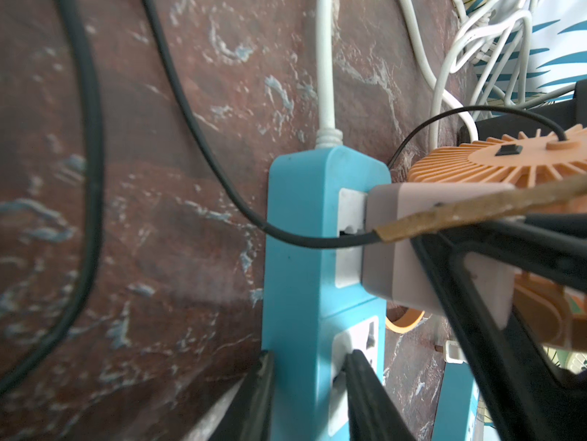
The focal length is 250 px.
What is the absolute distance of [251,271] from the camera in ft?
0.325

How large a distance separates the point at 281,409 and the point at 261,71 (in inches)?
4.80

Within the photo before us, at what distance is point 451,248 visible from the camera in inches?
2.68

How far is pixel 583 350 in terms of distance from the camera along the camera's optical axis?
0.087 metres

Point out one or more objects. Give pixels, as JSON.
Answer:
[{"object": "white lead", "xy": [325, 76]}, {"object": "thin black cable", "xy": [205, 152]}]

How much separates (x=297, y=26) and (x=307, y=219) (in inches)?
3.39

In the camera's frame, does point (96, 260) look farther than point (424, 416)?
No

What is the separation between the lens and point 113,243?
0.069 meters

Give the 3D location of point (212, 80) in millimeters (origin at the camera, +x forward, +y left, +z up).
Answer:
(86, 27, 45)

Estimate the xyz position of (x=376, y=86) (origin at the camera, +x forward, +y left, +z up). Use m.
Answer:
(0.162, -0.056, 0.084)

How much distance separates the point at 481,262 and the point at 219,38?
0.107 metres

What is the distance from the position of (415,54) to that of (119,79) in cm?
22.3

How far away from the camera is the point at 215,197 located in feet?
0.289

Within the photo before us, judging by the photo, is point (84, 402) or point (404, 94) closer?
point (84, 402)

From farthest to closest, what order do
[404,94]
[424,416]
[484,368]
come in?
1. [424,416]
2. [404,94]
3. [484,368]

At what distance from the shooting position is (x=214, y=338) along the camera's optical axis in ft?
0.294

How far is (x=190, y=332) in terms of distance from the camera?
0.275 feet

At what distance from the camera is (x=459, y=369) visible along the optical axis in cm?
28.7
